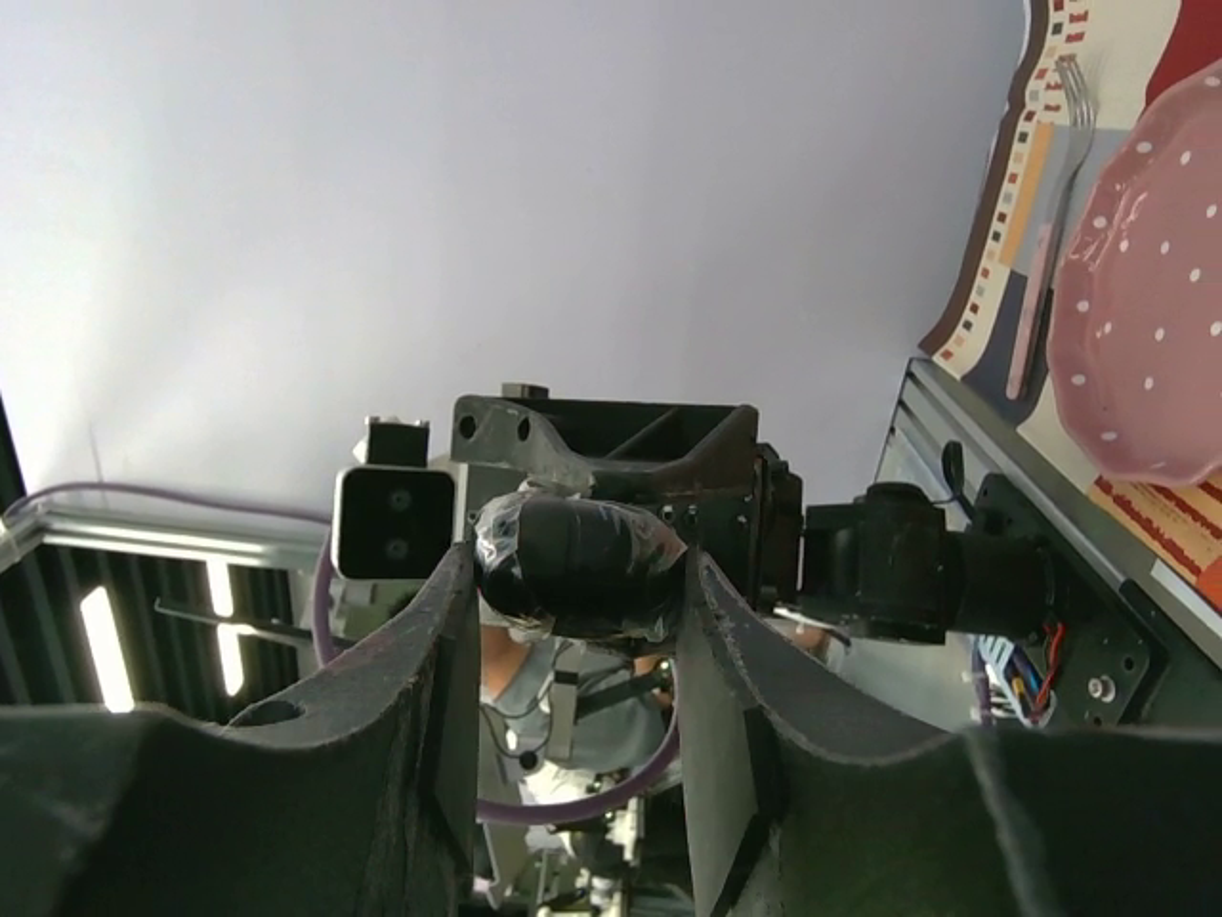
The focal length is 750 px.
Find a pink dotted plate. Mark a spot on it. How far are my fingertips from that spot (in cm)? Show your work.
Where the fingertips would meet: at (592, 566), depth ≈ 14.9 cm
Pink dotted plate: at (1135, 335), depth ≈ 38.9 cm
Forward = object depth - fingertip depth = 38.9 - 14.9 = 24.0 cm
Right of the fingertips ≈ 27.9 cm
Down from the fingertips ≈ -8.8 cm
Total distance = √(forward² + right² + down²) = √(24.0² + 27.9² + (-8.8)²) = 37.8 cm
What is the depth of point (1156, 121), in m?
0.375
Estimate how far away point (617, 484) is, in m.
0.150
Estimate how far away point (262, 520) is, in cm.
82.3
